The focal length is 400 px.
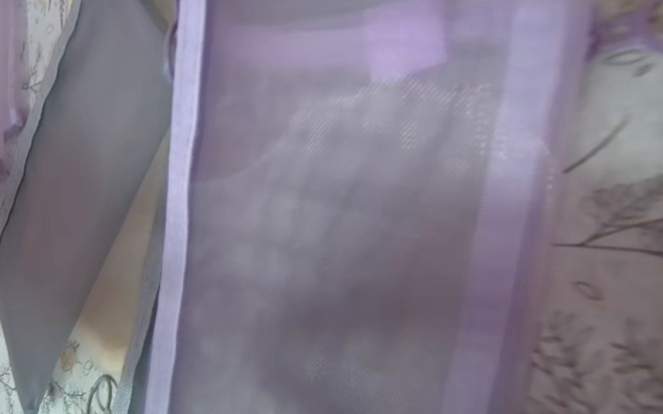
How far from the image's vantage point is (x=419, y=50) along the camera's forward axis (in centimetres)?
10.1

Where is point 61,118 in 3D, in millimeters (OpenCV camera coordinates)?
(-157, -47, 228)

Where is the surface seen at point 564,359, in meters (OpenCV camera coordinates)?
(0.055, 0.034, 0.094)

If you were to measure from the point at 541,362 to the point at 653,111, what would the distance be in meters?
0.058

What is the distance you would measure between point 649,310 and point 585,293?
1.2cm

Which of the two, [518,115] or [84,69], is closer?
[518,115]

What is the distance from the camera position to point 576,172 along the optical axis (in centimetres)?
9.6

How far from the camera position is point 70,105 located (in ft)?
0.728

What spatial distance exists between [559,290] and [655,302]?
0.058 feet

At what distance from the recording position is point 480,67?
0.332ft

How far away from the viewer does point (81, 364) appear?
215 mm

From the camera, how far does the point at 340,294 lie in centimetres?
11.2

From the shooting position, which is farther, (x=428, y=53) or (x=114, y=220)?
(x=114, y=220)

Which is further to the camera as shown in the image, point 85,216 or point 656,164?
point 85,216

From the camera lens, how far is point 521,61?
99 mm

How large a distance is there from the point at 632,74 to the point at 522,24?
2.6 centimetres

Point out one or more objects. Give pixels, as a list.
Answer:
- pouch (341, 261)

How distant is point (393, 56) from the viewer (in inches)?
4.03
